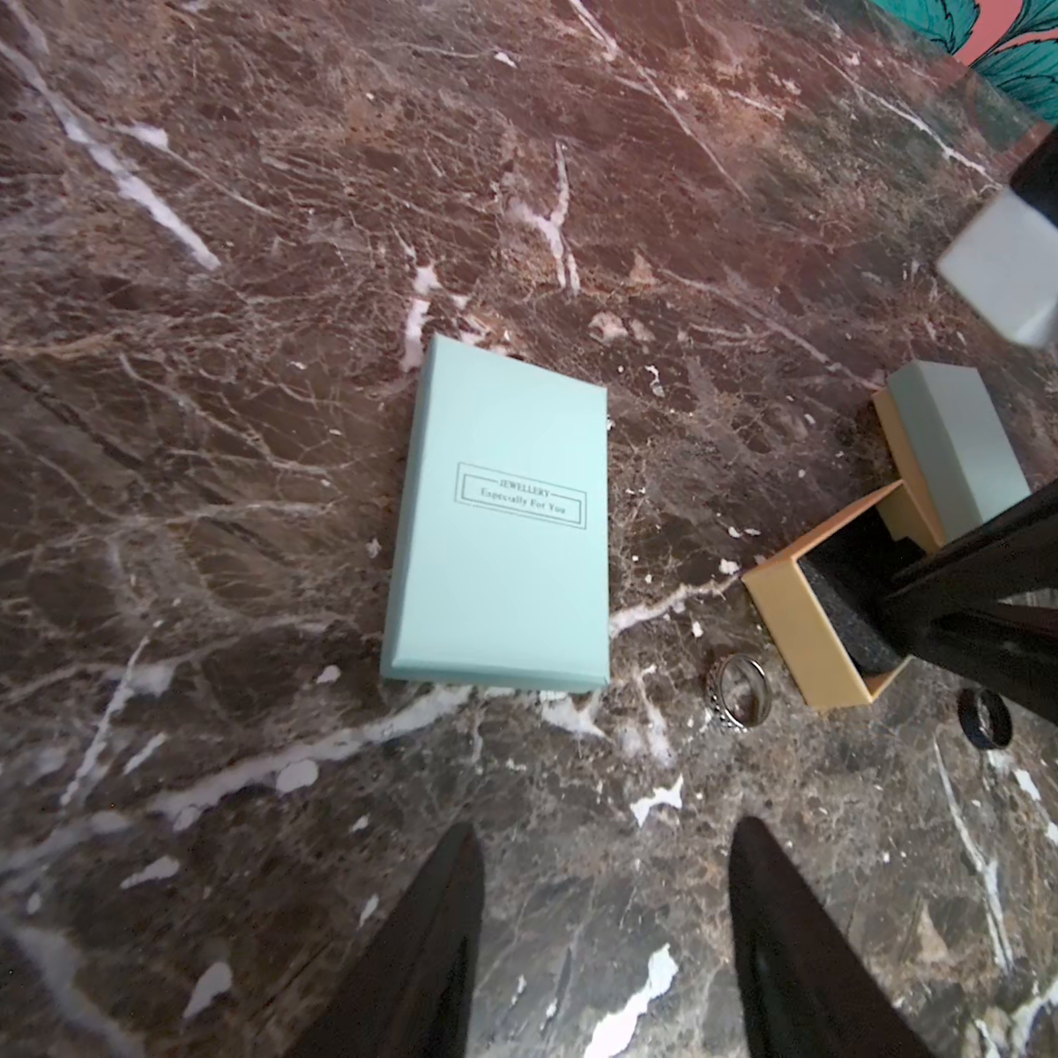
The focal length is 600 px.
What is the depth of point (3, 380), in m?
0.131
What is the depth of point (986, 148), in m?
0.507
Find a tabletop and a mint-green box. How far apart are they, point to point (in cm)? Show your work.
Tabletop: at (137, 368), depth ≈ 14.4 cm
Mint-green box: at (502, 515), depth ≈ 14.5 cm
Difference across the image ≈ 9.5 cm
Depth difference = 14.5 - 14.4 = 0.1 cm
Distance = √(difference across the image² + depth difference²) = √(9.5² + 0.1²) = 9.5 cm
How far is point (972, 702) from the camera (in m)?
0.240
